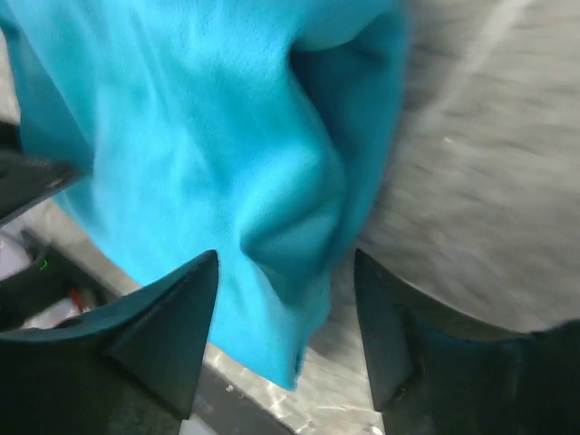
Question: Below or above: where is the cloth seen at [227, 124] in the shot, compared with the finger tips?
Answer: above

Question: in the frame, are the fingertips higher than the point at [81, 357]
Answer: yes

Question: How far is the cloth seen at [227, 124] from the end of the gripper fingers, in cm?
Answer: 5.9

